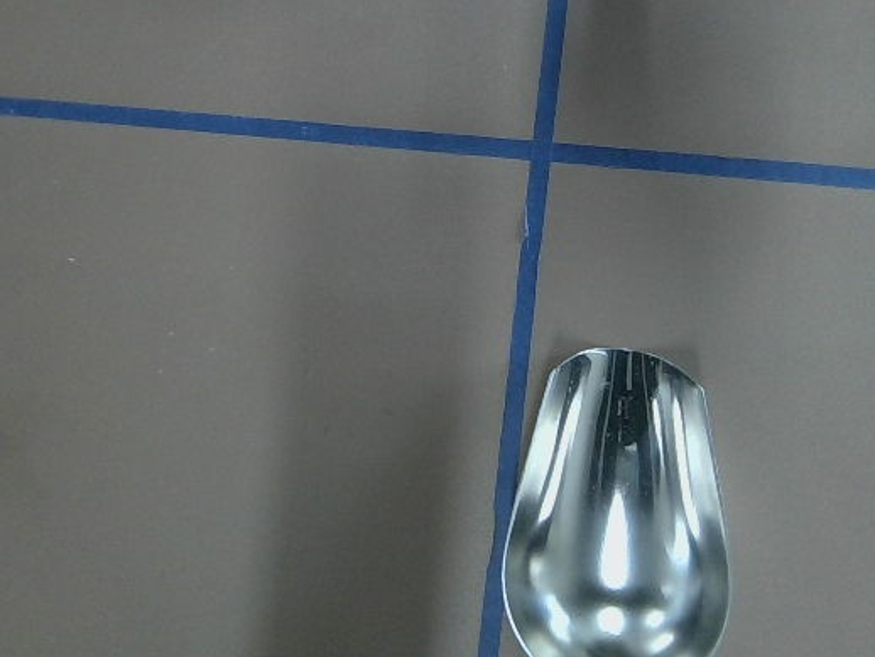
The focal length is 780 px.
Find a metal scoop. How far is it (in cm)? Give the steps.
Pixel: (615, 553)
Edges: (516, 504), (720, 504)
Size in the image = 720 - 516 = 204 px
True size ≈ 9.2 cm
Depth = focal length * true size / size in the image = 780 * 9.2 / 204 = 35.2 cm
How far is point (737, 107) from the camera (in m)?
0.384
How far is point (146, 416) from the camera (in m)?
0.405
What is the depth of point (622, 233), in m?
0.386
